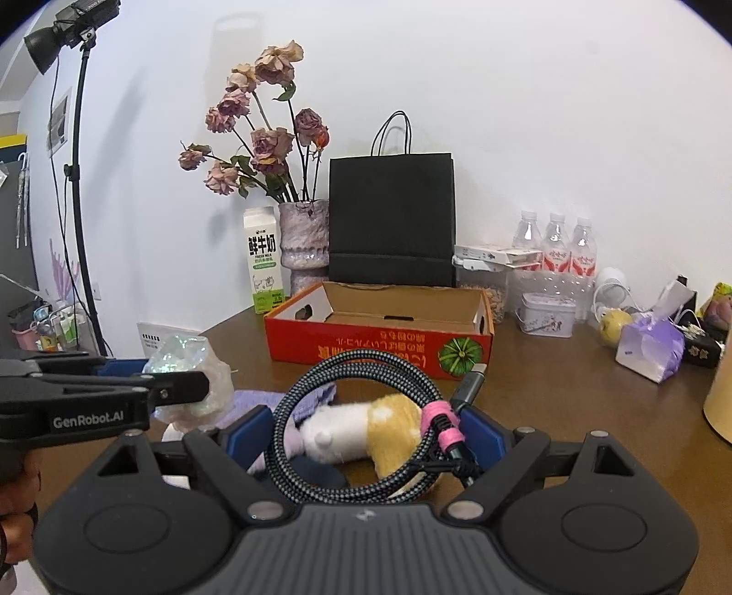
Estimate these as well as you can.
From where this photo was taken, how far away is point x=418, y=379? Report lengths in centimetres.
15.4 cm.
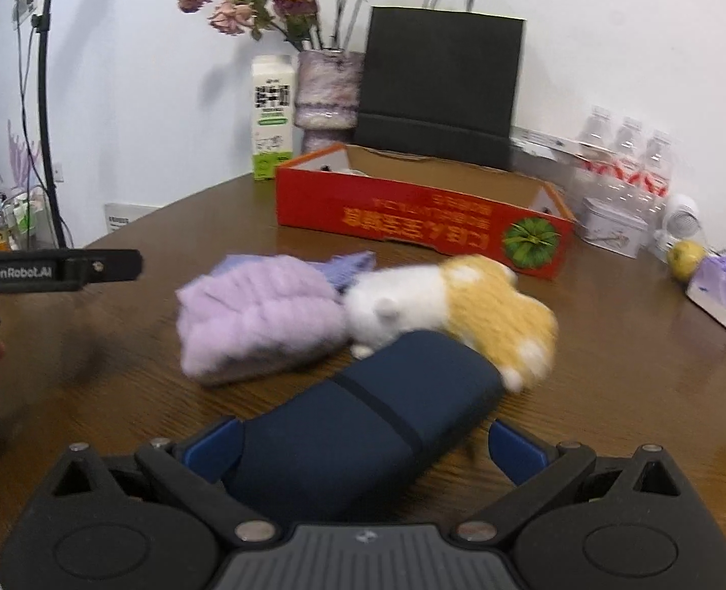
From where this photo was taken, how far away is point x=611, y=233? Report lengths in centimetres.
48.1 cm.
